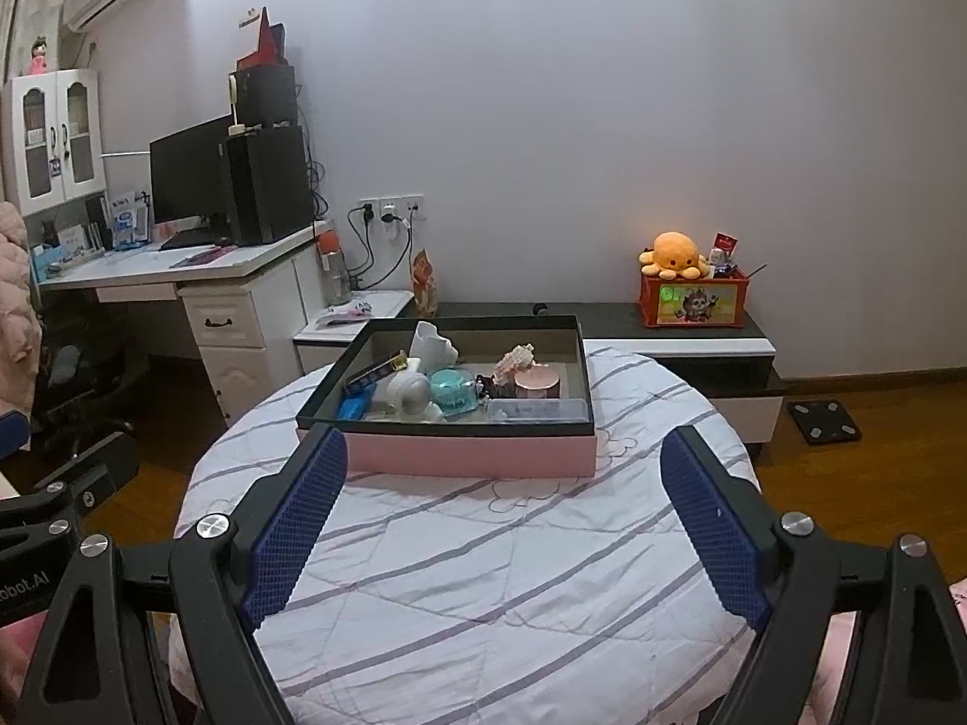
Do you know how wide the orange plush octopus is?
approx. 0.14 metres
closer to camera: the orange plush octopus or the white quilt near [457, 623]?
the white quilt
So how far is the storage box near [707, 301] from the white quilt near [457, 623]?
approx. 1.28 metres
